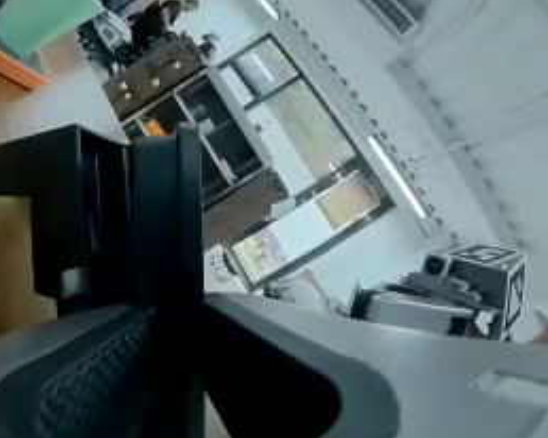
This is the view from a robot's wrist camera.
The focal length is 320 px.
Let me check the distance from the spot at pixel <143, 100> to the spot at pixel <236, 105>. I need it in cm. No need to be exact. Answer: Approximately 56 cm.
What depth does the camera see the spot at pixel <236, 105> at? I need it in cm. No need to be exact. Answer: Its depth is about 180 cm.
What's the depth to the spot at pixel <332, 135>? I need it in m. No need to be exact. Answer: Close to 4.52 m.
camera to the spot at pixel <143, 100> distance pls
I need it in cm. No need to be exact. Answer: 162 cm or so.
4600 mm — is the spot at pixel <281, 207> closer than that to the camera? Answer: yep
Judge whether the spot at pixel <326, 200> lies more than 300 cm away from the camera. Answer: yep
